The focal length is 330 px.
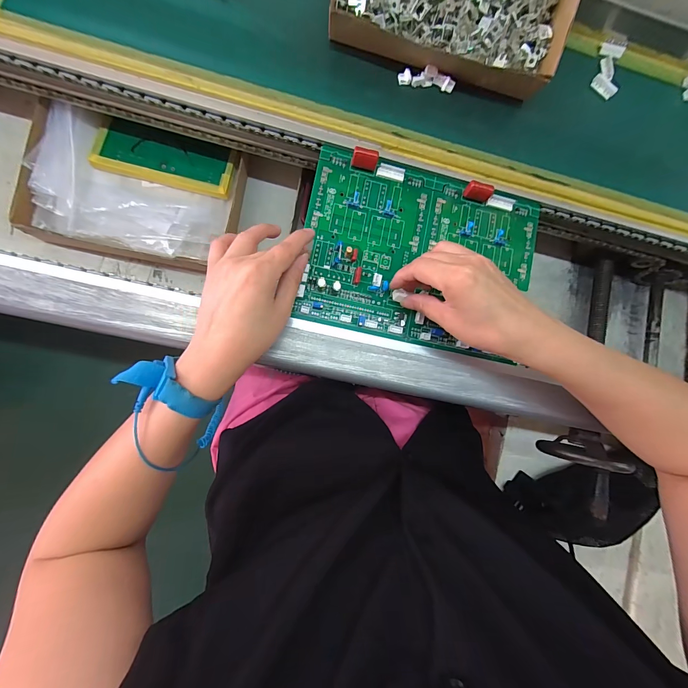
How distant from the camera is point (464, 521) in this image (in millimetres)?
269

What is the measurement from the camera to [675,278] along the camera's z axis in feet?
1.459

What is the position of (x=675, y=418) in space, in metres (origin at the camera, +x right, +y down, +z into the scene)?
(0.245, 0.055, 0.241)

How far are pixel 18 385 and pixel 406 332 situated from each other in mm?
1520

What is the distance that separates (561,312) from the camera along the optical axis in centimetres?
46.1

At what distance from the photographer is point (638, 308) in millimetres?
468

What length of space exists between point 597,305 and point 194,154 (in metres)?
0.543

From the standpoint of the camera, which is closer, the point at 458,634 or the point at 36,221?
the point at 458,634

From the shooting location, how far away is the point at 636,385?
0.246 meters

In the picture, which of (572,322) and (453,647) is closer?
(453,647)

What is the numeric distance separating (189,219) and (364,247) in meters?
0.207

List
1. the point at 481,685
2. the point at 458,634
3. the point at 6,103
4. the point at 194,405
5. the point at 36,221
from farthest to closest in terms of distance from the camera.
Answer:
the point at 6,103 > the point at 36,221 > the point at 194,405 > the point at 458,634 > the point at 481,685

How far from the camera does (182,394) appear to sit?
0.238m

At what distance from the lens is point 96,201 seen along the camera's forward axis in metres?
0.362

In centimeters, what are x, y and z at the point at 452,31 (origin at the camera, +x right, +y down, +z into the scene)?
(10.1, -29.3, 30.5)

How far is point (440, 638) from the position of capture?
18.4 centimetres

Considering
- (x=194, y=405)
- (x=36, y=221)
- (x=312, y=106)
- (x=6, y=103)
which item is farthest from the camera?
(x=6, y=103)

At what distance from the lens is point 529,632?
189 mm

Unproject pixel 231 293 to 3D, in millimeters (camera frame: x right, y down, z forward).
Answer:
(-82, -37, 238)

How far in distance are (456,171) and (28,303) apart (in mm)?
407

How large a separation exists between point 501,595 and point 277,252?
282mm

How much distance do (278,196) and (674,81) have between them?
477mm

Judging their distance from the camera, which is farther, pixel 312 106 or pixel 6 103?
pixel 6 103
